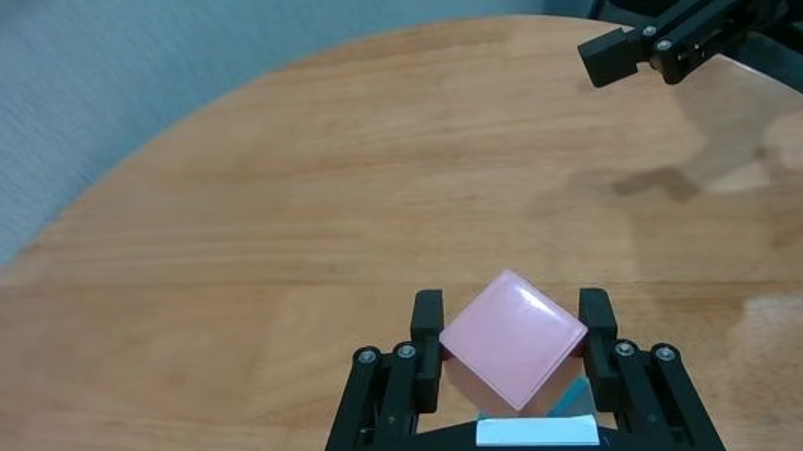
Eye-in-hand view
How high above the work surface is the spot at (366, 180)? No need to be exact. It's 0 millimetres up.
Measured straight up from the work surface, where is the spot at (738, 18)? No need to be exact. Its height is 114 millimetres.
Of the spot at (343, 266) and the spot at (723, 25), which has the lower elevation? The spot at (343, 266) is lower.
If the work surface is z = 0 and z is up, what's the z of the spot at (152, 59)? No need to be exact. It's 29 millimetres up.
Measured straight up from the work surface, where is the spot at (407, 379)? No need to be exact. It's 131 millimetres up.
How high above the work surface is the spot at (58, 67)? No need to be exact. Its height is 75 millimetres.
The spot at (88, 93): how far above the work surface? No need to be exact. It's 46 millimetres up.
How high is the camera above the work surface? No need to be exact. The camera is at 261 millimetres.
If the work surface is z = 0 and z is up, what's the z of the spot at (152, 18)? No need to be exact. It's 54 millimetres up.
